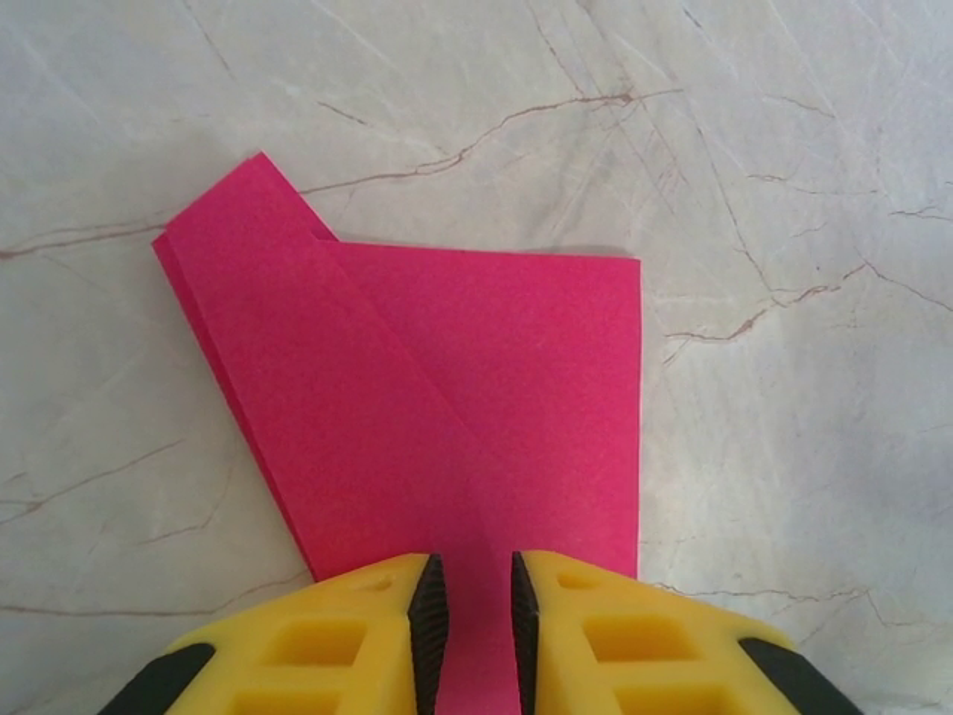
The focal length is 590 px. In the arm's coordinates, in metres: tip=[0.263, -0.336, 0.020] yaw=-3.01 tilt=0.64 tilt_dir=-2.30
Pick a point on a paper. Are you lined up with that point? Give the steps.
Paper: pixel (432, 401)
Spot straight below the gripper: (462, 572)
Error right in the picture ≈ -0.005 m
Error up in the picture ≈ 0.029 m
Picture right, in the arm's axes = (cos(yaw), sin(yaw)) = (cos(-3.01), sin(-3.01)) = (-0.991, -0.131)
Picture up, in the arm's axes = (-sin(yaw), cos(yaw)) = (0.131, -0.991)
Move = error right * picture right + error up * picture up = -0.005 * (-0.991, -0.131) + 0.029 * (0.131, -0.991) = (0.009, -0.028) m
New position = tip + move = (0.263, -0.336) + (0.009, -0.028) = (0.272, -0.364) m
Length of the move = sqrt(0.009^2 + (-0.028)^2) = 0.029 m
Lined up (within 0.02 m)? 0.029 >= 0.02, so no
